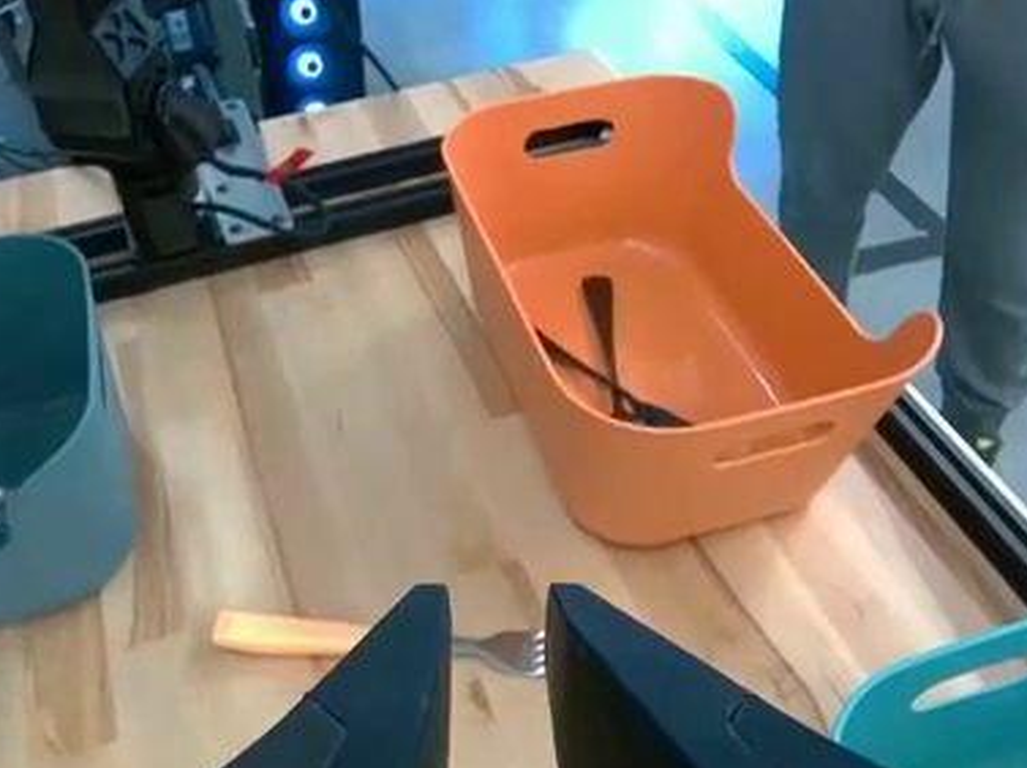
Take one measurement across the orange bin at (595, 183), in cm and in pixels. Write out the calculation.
Actual size ≈ 29.7 cm
Opposite edges: (470, 114), (819, 485)
Size in pixels = √((819 − 470)² + (485 − 114)²) = 509 px
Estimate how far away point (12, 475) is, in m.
0.53
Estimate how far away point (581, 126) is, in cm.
57.4
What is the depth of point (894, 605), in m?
0.45
